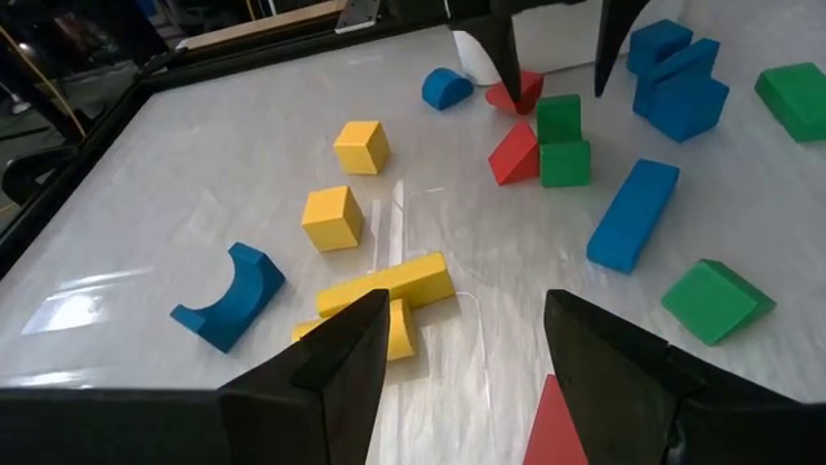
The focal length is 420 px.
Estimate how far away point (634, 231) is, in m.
0.225
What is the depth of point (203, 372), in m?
0.254
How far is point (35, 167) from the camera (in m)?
0.442
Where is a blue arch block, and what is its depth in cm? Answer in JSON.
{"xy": [445, 89], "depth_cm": 35.6}
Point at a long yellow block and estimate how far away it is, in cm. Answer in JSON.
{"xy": [417, 282], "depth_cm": 22.9}
